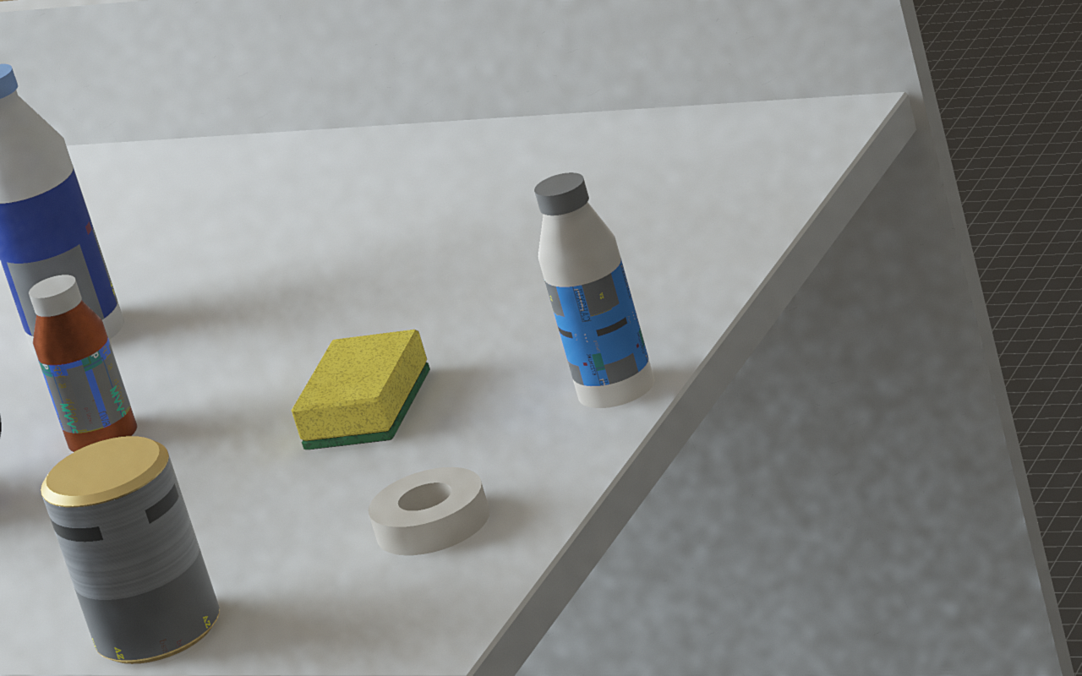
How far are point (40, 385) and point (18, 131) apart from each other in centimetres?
16.6

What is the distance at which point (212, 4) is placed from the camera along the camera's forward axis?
314.9cm

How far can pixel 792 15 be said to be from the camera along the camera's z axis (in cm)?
296.1

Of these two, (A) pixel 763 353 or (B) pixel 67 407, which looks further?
(A) pixel 763 353

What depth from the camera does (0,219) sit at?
288.3 centimetres

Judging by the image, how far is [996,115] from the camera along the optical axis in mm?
4805

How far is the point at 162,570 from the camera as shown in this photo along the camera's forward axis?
248.2 centimetres

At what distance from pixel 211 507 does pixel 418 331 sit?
180mm

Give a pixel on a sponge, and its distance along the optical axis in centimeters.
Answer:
(361, 389), 268.5 centimeters

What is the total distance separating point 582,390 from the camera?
2649mm

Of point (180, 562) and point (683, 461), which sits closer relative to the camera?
point (180, 562)

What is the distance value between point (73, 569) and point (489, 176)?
61.3 cm

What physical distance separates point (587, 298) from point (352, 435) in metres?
0.179

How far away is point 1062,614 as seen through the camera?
150.46 inches

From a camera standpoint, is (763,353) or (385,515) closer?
(385,515)

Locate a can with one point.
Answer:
[130, 549]

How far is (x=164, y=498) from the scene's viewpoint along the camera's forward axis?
247.6cm

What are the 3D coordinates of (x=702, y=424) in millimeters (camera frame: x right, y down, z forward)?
(115, 61, 3158)

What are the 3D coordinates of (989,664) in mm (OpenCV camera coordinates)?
(318, 232, 3160)
